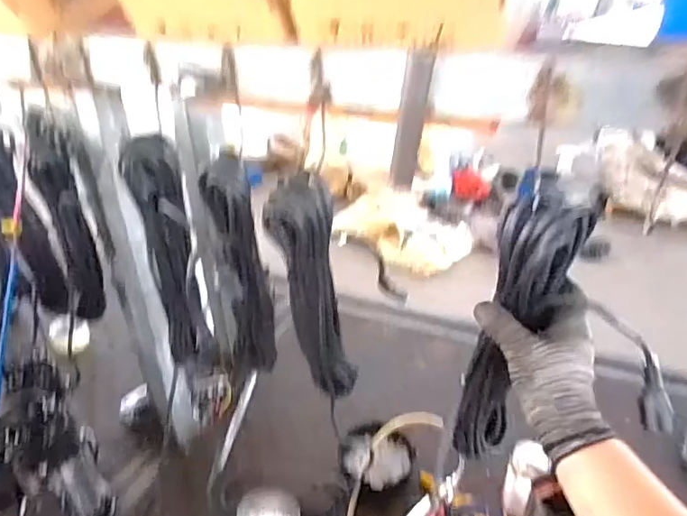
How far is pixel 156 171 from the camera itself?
24.54 inches

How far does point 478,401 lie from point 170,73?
0.53 metres

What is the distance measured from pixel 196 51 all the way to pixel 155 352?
1.770ft

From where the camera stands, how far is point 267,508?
86.8cm

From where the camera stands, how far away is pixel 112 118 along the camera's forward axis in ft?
2.32

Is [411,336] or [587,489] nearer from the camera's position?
[587,489]

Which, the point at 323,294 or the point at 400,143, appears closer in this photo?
the point at 400,143

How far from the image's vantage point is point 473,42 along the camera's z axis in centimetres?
50.6

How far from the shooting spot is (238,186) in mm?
574

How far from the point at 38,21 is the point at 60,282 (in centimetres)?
42.2

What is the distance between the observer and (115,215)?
774mm

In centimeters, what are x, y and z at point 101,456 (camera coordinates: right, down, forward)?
(-51.1, 41.8, 104.0)

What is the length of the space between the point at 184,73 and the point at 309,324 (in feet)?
1.08

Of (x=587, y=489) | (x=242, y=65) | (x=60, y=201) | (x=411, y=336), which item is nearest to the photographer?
(x=587, y=489)

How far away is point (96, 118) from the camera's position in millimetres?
700

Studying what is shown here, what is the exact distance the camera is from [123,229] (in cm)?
78.4

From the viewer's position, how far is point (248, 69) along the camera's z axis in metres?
0.58

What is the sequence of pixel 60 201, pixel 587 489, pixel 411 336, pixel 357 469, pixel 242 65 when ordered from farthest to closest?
pixel 411 336 → pixel 357 469 → pixel 60 201 → pixel 242 65 → pixel 587 489

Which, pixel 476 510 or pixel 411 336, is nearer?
pixel 476 510

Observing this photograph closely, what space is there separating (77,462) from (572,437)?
2.353 feet

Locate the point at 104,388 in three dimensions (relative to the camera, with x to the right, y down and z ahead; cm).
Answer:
(-60.6, 33.0, 125.4)

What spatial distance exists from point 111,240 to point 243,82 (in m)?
0.37

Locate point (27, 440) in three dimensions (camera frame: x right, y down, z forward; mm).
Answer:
(-475, 274, 735)
